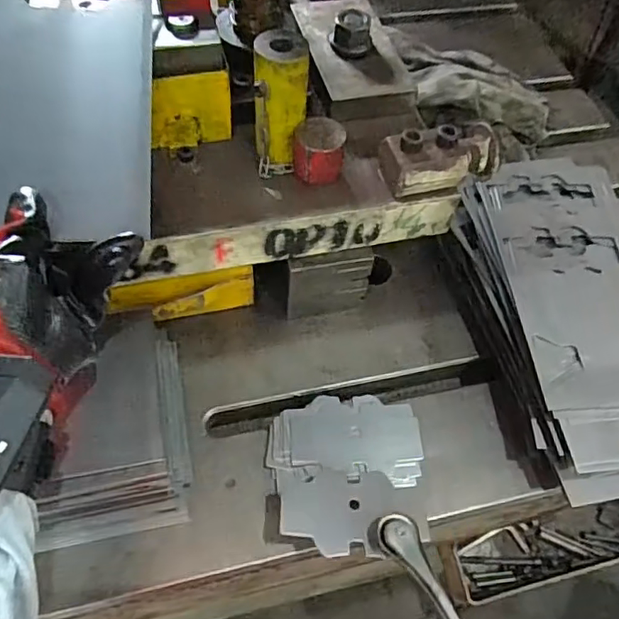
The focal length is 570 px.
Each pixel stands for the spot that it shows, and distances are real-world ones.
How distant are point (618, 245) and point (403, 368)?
0.232 metres

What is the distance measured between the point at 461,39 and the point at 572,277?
525 mm

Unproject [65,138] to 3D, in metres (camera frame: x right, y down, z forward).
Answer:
(-0.164, -0.115, 0.384)

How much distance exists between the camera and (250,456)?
0.466 m

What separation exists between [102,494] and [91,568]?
8.6 cm

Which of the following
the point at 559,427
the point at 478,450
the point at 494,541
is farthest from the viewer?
the point at 494,541

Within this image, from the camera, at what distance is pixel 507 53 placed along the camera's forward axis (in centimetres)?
87.6

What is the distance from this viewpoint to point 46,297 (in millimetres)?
333

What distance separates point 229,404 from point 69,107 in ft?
0.859

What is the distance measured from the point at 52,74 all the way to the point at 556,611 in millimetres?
1481

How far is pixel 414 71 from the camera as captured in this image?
70.0 centimetres

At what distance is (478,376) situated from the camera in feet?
1.852

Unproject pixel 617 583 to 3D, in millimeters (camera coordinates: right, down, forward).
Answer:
(740, 658, 1370)

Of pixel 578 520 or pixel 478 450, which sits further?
pixel 578 520

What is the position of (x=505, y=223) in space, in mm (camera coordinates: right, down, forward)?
(188, -83, 545)

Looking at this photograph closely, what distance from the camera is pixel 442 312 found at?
555mm

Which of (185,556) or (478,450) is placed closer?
(185,556)

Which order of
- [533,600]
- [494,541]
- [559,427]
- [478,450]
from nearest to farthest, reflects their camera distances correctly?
[559,427], [478,450], [494,541], [533,600]

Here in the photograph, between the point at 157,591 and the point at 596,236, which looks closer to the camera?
the point at 157,591

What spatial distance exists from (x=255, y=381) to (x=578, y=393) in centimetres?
26.7

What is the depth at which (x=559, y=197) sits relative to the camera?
0.568 metres

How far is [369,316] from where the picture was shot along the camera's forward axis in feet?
1.814

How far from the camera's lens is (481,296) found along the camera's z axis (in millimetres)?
529
